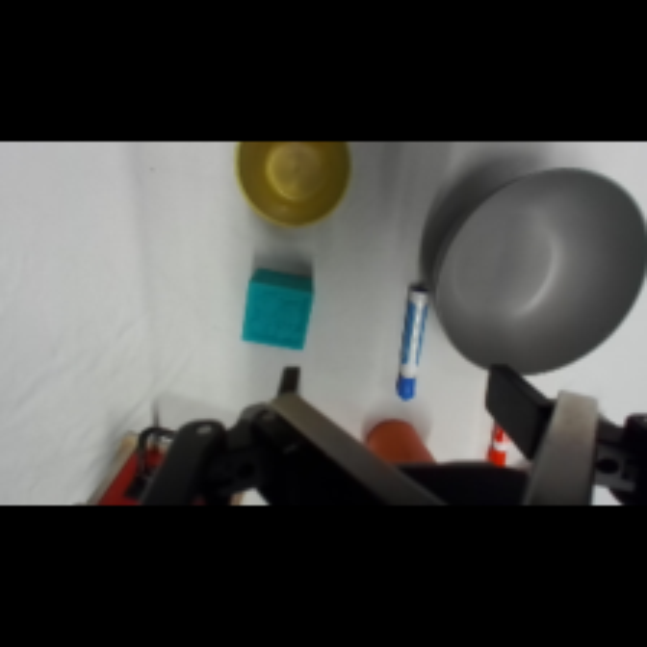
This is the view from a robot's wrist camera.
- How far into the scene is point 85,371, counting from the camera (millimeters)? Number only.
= 369
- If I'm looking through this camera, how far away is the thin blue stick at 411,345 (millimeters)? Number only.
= 359
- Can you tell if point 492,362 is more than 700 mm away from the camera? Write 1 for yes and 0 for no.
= 0
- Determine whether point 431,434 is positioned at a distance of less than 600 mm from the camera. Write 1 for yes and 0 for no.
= 1
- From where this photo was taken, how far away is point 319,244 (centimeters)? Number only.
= 33.3
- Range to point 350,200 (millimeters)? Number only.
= 320
